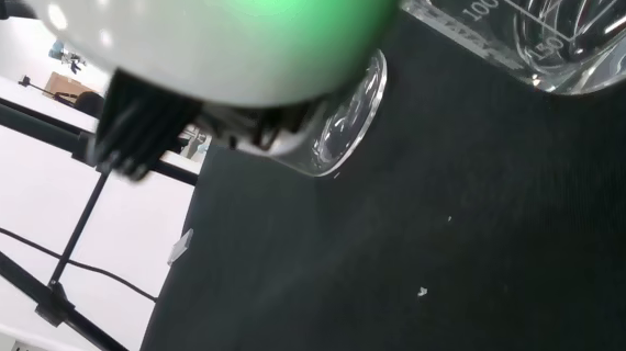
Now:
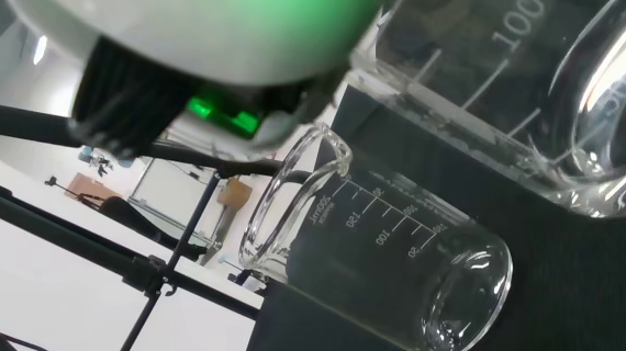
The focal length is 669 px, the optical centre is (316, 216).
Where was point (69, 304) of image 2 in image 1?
[48, 199]
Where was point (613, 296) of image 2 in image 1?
[454, 80]
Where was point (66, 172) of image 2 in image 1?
[40, 72]
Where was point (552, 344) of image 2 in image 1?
[405, 137]
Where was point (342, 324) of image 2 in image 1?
[260, 166]
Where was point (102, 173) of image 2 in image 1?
[76, 70]
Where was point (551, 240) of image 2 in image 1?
[419, 43]
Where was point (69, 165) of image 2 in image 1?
[43, 64]
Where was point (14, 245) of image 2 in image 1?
out of view
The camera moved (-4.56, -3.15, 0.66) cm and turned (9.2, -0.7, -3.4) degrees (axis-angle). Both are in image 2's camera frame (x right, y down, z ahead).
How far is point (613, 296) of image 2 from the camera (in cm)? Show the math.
Match in image 1: (454, 80)
Lens distortion: small
With the camera's turn undone = (454, 80) rotated by (-9.2, 0.7, 3.4) degrees = (464, 197)
Parallax in x = 464 − 613 = -149 px
Pixels from centre = 464 − 316 = 148 px
Depth = (focal length × move right − pixels from centre × move ahead) ÷ parallax = (669 × (-4.56) − 148 × 0.66) ÷ (-149) = (-3050.64 − 97.68) ÷ (-149) = -3148.32 ÷ (-149) = 21.1 cm
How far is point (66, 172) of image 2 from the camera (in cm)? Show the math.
Match in image 1: (40, 72)
Lens distortion: small
With the camera's turn undone = (40, 72) rotated by (-9.2, 0.7, 3.4) degrees = (61, 167)
Parallax in x = 61 − 66 = -5 px, too small to triangulate
Depth by eye ≈ 524.5 cm
